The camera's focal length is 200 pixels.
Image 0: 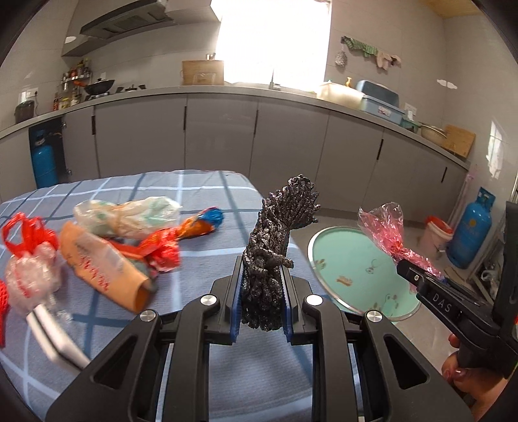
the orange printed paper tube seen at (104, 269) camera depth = 6.6 inches
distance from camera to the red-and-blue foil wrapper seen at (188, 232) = 10.9 inches
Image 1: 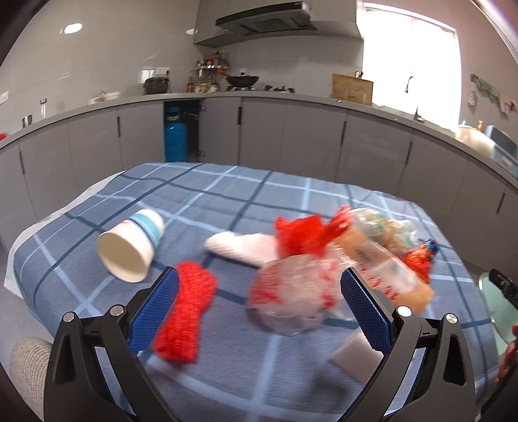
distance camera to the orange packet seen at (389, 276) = 7.8 inches
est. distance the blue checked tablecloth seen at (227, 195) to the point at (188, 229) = 5.2 inches
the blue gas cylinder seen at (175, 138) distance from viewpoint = 63.7 inches
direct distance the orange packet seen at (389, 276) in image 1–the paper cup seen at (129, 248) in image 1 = 11.9 inches
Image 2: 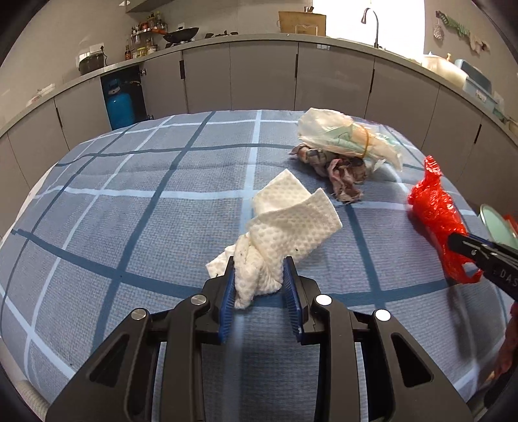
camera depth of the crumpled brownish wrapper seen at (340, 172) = 8.1 inches
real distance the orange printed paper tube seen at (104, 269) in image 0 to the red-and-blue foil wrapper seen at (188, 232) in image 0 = 5.3 inches
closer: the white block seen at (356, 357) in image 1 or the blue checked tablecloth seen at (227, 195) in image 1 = the white block
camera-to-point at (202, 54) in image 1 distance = 70.7 inches
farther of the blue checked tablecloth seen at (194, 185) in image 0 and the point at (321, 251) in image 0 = the blue checked tablecloth seen at (194, 185) in image 0
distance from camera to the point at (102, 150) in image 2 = 12.0 inches
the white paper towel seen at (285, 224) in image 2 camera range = 4.6 inches
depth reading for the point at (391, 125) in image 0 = 40.2 inches
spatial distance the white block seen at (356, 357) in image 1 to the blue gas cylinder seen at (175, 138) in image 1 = 74.6 inches
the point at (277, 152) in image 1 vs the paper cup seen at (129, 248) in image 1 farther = the point at (277, 152) in image 1
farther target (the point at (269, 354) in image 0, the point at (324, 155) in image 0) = the point at (324, 155) in image 0
